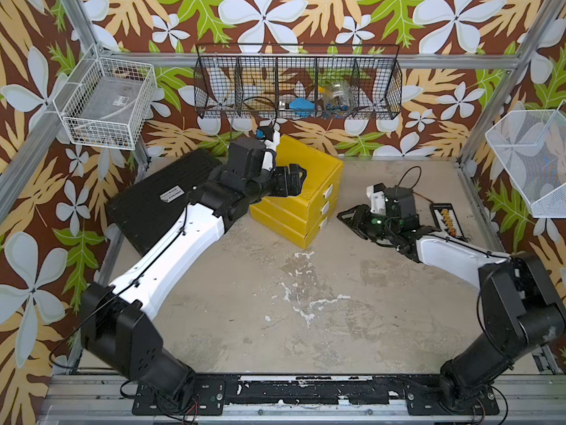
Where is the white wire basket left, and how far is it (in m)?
(105, 103), 0.871 m
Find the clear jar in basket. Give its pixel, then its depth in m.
(339, 99), 0.995 m
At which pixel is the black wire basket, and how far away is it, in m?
(248, 81), 0.992 m
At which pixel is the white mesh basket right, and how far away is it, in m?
(562, 167), 0.819 m
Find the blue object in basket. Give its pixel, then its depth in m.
(303, 108), 0.957 m
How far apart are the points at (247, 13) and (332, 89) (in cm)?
29.7
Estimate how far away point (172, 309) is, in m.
0.894
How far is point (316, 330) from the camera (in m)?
0.857
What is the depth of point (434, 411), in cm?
73.7
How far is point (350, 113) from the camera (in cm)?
96.2
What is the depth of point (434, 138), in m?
1.199
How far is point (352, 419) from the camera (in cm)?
72.8
